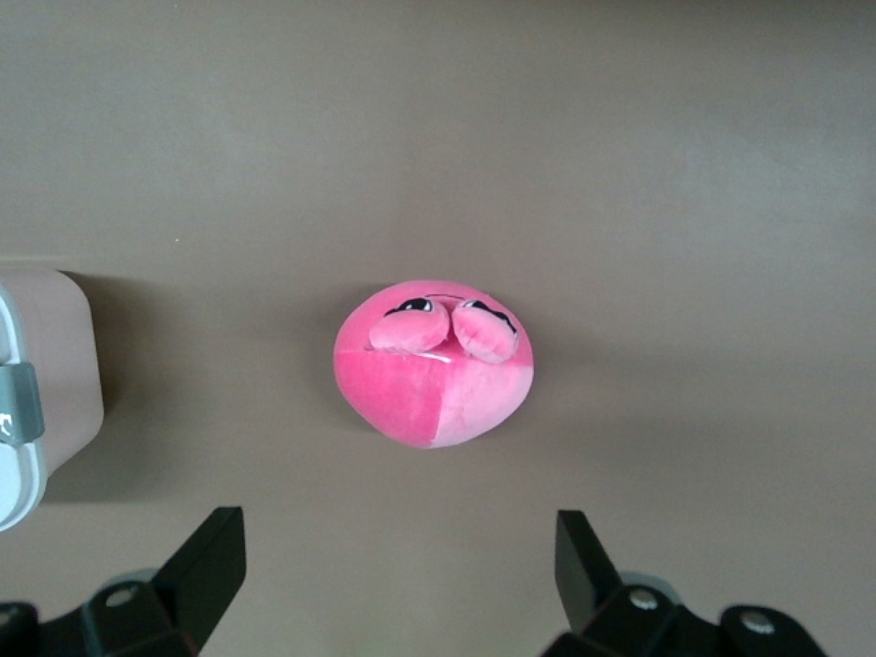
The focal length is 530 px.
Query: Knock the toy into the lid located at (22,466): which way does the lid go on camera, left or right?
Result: Left.
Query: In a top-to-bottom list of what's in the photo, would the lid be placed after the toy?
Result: Yes.
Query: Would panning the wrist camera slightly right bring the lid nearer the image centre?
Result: No.
